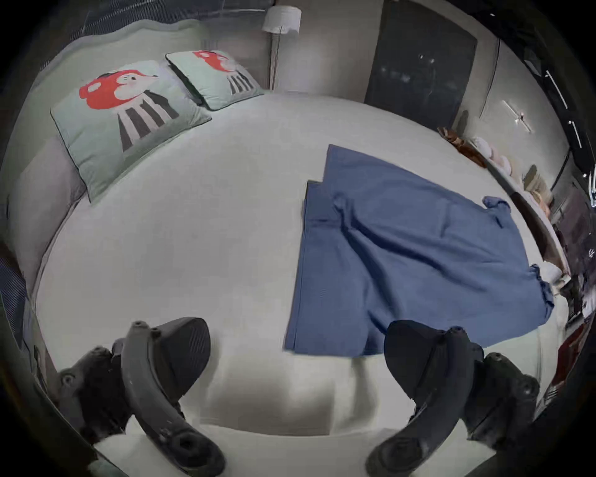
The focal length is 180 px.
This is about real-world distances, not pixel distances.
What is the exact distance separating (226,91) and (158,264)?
74.4cm

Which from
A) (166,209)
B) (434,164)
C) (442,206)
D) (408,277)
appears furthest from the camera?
(434,164)

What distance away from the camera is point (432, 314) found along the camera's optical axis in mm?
125

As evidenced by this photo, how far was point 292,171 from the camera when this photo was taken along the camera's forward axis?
240mm

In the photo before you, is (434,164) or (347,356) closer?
(347,356)

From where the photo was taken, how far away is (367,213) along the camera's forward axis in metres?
0.19

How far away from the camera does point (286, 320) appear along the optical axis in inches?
4.86

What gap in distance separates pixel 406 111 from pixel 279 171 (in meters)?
2.83

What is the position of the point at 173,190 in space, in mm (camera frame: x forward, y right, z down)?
(206, -180, -69)

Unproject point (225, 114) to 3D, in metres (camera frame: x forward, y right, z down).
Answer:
(0.460, -0.243, -0.412)

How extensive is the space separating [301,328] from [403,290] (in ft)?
0.31

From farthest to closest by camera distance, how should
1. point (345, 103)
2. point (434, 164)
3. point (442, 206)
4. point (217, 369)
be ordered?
point (345, 103)
point (434, 164)
point (442, 206)
point (217, 369)

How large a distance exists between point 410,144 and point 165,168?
2.022 feet

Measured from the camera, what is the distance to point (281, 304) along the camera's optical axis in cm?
13.1

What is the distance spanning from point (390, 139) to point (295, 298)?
0.49 m

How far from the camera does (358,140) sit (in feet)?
1.14

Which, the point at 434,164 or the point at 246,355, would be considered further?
the point at 434,164

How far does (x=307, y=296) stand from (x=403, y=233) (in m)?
0.13

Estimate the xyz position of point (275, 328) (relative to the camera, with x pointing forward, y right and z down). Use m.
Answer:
(0.119, -0.017, 0.066)

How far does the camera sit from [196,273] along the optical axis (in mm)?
140

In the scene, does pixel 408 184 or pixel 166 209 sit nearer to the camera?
pixel 166 209

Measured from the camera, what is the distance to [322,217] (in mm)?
188

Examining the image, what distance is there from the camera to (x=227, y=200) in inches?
7.74
